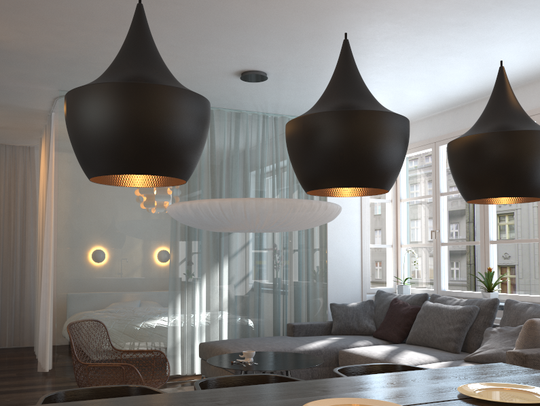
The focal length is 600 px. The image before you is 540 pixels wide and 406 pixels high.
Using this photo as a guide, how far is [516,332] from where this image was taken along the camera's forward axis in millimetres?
4403

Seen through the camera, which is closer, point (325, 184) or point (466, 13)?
point (325, 184)

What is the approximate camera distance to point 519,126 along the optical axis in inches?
85.2

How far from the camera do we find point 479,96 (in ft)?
19.5

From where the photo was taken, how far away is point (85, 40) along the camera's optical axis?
14.5ft

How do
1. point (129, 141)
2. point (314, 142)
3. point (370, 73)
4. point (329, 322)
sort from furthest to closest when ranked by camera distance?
1. point (329, 322)
2. point (370, 73)
3. point (314, 142)
4. point (129, 141)

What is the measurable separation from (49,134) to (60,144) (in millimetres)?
1021

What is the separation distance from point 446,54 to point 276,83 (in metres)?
1.50

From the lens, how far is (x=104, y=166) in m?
1.59

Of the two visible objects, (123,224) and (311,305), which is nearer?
(123,224)

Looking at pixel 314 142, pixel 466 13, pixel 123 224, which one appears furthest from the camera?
pixel 123 224

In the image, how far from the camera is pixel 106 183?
180cm

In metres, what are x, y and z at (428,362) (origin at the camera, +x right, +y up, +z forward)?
(1.22, -1.23, 4.57)

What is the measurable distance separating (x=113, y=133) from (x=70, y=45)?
10.8ft

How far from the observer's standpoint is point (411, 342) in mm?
5344

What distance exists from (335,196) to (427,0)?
2.17 m

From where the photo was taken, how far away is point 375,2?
12.5 feet

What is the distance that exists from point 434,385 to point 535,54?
3.31 meters

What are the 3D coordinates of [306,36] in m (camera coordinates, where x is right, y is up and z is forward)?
(0.26, 1.18, 4.36)

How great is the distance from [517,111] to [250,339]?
4028 millimetres

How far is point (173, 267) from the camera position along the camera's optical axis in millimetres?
5936

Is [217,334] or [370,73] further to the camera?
[217,334]

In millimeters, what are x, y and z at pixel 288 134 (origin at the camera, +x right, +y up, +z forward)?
(60, 223, 1977)
